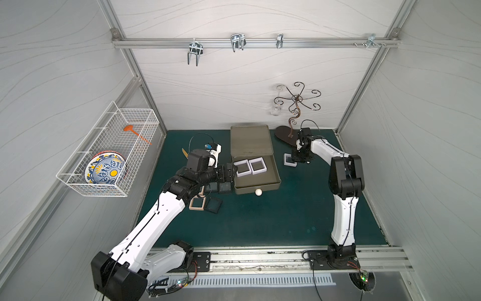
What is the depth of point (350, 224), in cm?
63.2
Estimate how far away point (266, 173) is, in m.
0.865
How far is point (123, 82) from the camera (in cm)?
85.6
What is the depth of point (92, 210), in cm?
67.6
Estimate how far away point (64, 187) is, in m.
0.540
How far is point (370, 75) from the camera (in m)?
0.941
